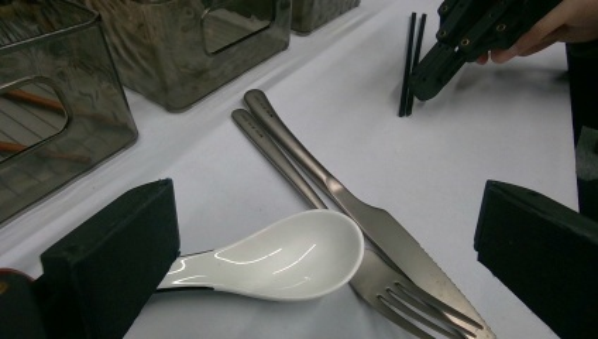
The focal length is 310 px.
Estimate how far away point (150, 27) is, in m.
0.181
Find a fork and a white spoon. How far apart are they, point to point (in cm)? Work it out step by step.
Fork: at (382, 286), depth: about 14.5 cm
White spoon: at (294, 262), depth: about 14.3 cm
Gap across the image: about 4.4 cm
Depth gap = 14.5 - 14.3 = 0.2 cm
Total distance = sqrt(gap across the image^2 + depth gap^2) = sqrt(4.4^2 + 0.2^2) = 4.4 cm
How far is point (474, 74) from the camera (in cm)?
30.9
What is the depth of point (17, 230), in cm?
15.1
